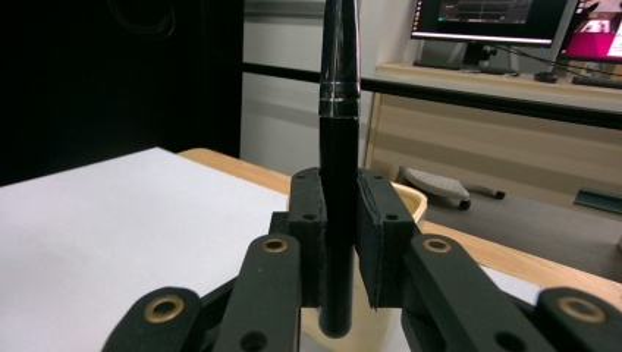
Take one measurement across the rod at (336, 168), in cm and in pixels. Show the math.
Actual size ~ 1.2 cm
Opposite edges: (320, 168), (356, 169)
Size in pixels = sqrt((356 - 320)**2 + (169 - 168)**2) = 36 px
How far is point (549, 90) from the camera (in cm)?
101.3
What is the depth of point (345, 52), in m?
0.09
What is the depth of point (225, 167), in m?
0.58
